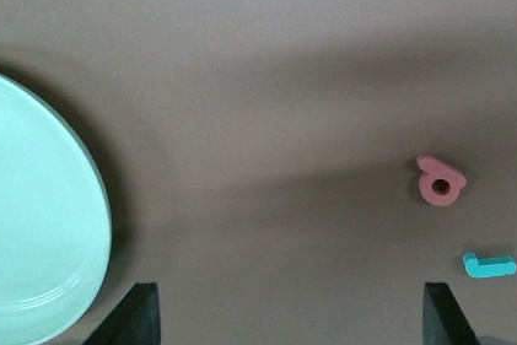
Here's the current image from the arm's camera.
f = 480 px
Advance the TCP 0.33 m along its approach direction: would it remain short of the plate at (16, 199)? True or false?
false
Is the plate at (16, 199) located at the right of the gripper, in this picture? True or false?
false
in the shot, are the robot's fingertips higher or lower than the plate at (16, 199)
lower
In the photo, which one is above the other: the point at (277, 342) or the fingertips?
the fingertips
